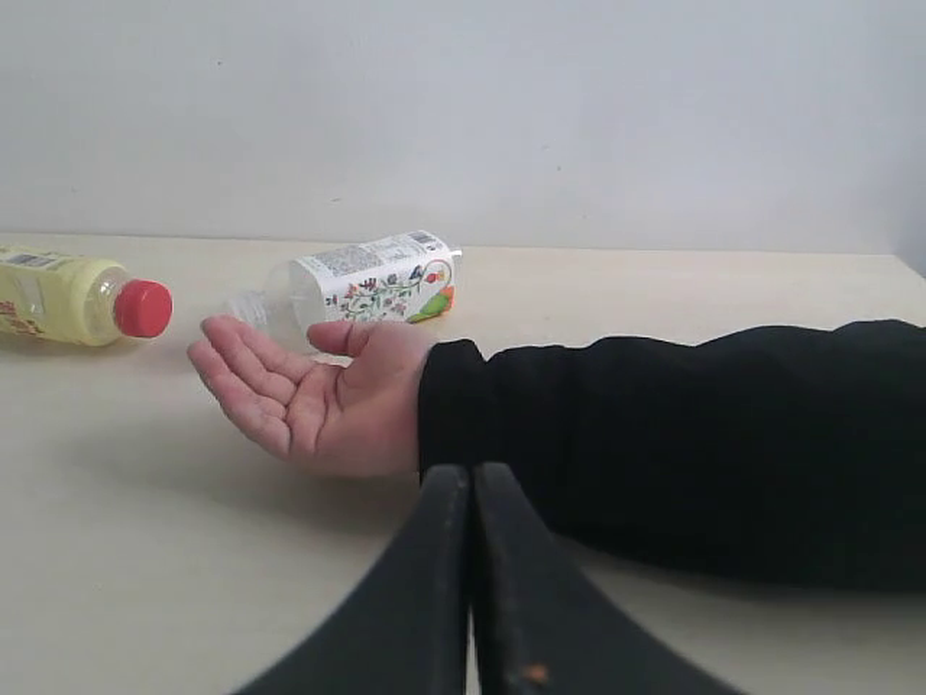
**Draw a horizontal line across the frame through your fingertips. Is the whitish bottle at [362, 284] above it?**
Yes.

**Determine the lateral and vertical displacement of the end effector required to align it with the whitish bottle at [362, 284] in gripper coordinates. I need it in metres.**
It's 0.065 metres left and 0.076 metres down.

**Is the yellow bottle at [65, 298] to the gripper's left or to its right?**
Left, that's it.

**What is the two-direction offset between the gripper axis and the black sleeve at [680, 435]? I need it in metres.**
Go 0.088 metres right and 0.071 metres down.

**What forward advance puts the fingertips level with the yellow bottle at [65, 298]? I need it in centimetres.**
The yellow bottle at [65, 298] is 34.7 centimetres ahead.

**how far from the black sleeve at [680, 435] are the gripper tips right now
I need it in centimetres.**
It measures 18.9 centimetres.

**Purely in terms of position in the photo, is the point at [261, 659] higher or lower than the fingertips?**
In the photo, the point at [261, 659] appears lower than the fingertips.

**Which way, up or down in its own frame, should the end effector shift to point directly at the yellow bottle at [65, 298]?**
Shift down.

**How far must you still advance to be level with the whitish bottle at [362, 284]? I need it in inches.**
Looks like 14.4 inches.

